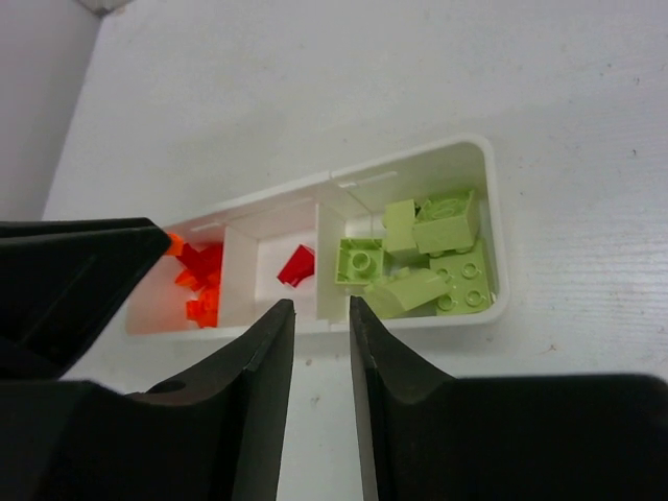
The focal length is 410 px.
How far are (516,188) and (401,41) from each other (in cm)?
16.3

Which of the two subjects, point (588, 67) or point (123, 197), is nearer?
point (588, 67)

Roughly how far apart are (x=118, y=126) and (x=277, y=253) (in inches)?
14.76

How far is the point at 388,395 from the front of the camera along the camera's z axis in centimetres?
6.2

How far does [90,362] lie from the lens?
44.9 centimetres

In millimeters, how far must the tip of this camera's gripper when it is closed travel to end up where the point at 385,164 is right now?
119

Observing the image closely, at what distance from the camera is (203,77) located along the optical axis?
474 millimetres

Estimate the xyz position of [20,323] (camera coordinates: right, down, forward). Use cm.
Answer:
(-13.6, 3.0, 17.5)

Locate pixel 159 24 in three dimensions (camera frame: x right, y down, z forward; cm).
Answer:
(-24.9, -32.2, 57.3)

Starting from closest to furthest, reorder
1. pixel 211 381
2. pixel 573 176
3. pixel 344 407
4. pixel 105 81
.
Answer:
pixel 211 381 → pixel 573 176 → pixel 344 407 → pixel 105 81

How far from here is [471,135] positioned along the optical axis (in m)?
0.212

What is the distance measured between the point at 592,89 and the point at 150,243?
0.875ft

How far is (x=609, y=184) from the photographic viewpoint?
22.6 centimetres

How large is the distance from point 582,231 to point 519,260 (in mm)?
37

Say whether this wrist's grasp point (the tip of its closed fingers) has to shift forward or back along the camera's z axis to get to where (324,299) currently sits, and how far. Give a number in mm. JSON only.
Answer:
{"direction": "forward", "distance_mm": 119}

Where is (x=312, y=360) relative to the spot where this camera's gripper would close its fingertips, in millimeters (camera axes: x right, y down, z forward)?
(-12, 59, 150)

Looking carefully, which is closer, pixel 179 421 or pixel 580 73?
pixel 179 421

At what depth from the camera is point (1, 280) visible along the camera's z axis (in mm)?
168

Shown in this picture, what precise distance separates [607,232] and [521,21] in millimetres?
160

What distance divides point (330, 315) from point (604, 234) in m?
0.166

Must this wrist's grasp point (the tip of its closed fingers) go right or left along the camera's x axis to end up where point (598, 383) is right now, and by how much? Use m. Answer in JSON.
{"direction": "right", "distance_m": 0.027}

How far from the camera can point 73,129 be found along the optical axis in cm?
63.6

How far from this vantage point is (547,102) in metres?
0.256

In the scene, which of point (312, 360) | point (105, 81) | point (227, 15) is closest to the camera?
point (312, 360)

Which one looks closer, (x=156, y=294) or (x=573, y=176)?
(x=573, y=176)

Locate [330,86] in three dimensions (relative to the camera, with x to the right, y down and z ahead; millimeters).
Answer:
(-5, -146, 360)

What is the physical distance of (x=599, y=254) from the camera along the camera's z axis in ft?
0.723
